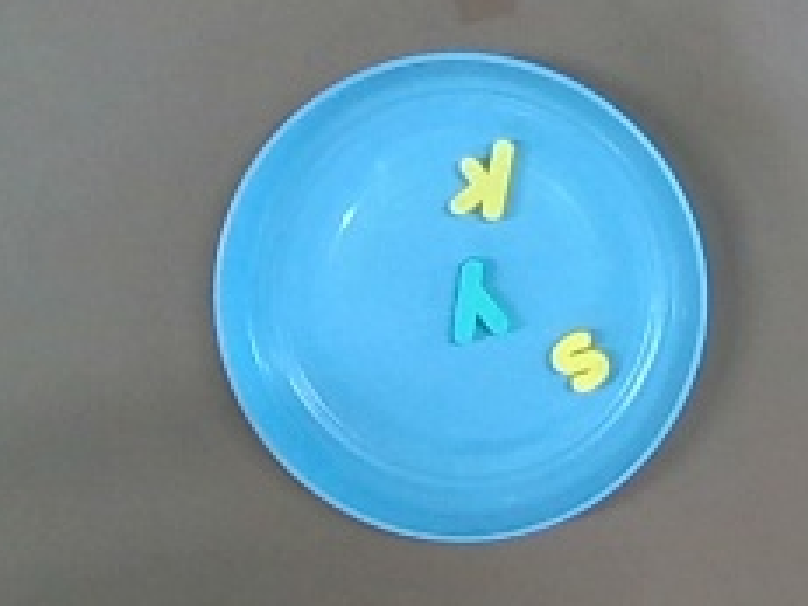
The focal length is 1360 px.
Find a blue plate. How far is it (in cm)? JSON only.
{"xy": [334, 390], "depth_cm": 56.5}
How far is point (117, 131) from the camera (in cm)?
56.5
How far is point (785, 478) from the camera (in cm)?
57.4
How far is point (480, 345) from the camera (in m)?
0.56
